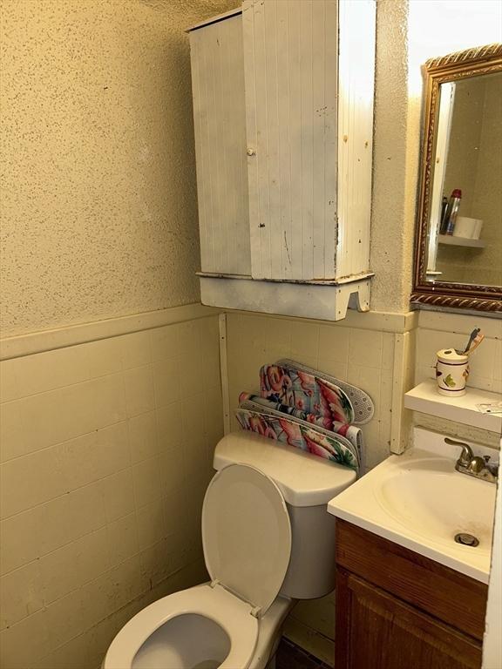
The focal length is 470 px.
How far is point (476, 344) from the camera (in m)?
1.182
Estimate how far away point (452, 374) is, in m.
1.198
